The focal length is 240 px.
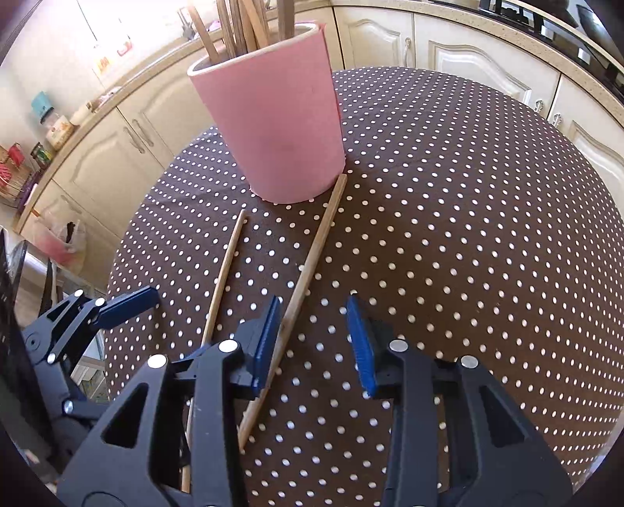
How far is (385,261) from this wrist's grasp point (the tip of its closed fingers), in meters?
0.046

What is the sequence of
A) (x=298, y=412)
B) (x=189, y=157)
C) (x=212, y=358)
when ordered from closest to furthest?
(x=212, y=358) < (x=298, y=412) < (x=189, y=157)

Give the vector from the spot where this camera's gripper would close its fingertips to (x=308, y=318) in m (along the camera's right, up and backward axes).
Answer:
(-0.004, -0.005, 0.004)

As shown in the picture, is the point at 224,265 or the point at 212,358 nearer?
the point at 212,358

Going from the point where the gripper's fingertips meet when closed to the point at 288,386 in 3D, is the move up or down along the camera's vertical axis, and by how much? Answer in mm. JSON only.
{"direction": "down", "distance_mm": 39}

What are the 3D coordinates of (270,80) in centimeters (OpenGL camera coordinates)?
(-1.9, 7.0, -8.8)

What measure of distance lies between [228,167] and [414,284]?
0.597 feet

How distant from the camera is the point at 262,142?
119 millimetres

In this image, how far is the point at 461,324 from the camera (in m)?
0.104

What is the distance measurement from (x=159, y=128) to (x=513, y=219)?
3.005 feet

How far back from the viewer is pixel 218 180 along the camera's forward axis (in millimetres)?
198

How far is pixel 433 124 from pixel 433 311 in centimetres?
16.5

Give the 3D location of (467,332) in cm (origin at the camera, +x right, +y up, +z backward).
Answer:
(8.1, -4.8, -10.1)

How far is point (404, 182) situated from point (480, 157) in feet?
0.257

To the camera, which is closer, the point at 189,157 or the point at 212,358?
the point at 212,358

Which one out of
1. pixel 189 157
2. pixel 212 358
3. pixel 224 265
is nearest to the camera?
pixel 212 358

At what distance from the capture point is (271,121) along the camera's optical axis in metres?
0.107

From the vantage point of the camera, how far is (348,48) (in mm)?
702

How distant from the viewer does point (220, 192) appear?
0.189m

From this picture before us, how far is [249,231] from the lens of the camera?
0.162m

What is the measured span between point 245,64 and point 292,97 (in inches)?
1.14

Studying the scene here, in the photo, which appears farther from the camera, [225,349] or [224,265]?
[224,265]

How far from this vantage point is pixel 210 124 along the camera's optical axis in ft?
2.393

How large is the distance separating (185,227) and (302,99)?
0.140 meters

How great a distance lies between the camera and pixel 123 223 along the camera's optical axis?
31.46 inches

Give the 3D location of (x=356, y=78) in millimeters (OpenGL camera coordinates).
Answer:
(53, 202, -248)

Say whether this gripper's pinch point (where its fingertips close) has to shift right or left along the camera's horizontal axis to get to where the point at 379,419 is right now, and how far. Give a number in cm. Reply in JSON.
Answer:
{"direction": "right", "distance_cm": 3.1}
